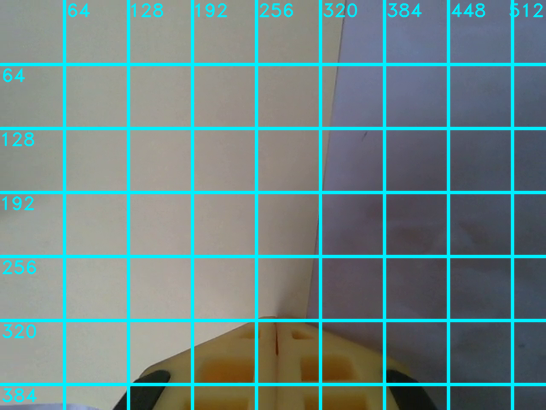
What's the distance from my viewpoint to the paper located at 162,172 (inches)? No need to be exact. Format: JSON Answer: {"result_in": 4}
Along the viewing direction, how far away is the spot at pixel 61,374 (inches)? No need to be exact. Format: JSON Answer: {"result_in": 6}
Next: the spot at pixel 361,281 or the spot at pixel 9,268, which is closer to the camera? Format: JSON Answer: {"result": "spot at pixel 361,281"}
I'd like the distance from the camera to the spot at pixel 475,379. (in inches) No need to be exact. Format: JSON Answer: {"result_in": 3}
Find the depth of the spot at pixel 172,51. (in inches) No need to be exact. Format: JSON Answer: {"result_in": 4}
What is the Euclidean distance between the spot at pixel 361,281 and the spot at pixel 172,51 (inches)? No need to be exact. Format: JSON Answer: {"result_in": 3}
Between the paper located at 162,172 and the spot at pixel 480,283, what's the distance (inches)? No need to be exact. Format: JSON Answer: {"result_in": 3}
